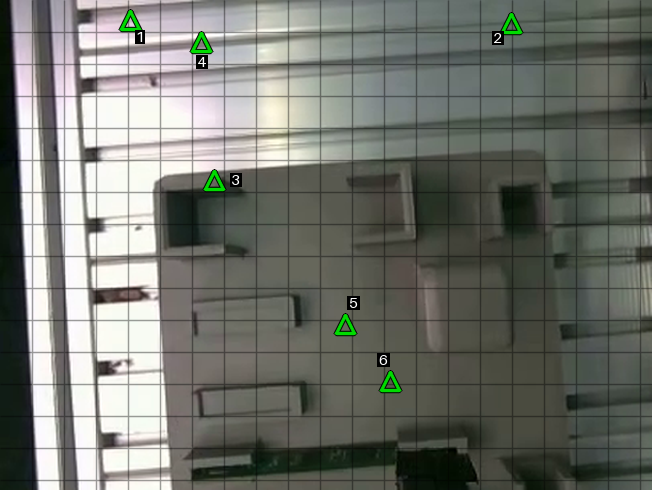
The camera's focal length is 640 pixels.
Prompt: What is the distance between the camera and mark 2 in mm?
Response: 354mm

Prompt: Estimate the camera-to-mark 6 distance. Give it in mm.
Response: 346mm

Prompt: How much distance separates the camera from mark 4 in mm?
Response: 369mm

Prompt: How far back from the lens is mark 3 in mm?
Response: 319mm

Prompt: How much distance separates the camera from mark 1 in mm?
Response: 374mm

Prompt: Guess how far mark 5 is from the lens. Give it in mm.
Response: 348mm

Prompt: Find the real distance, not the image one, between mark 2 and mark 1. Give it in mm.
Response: 218mm

